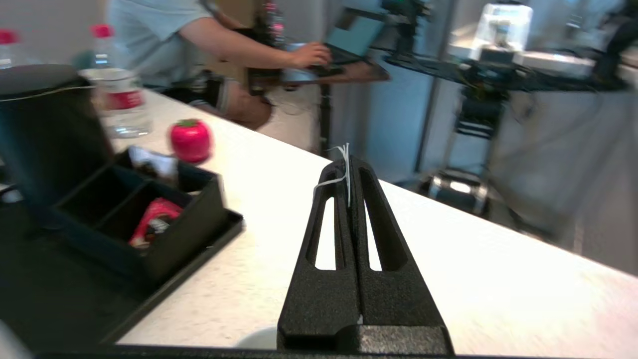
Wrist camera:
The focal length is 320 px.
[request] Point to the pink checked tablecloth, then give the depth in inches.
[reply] No pink checked tablecloth in view, so I can't say.
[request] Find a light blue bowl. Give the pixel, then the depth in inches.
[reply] I can't spot any light blue bowl.
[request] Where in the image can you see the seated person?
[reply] (199, 40)
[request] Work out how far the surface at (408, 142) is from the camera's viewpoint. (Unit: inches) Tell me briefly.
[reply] About 65.4 inches from the camera.
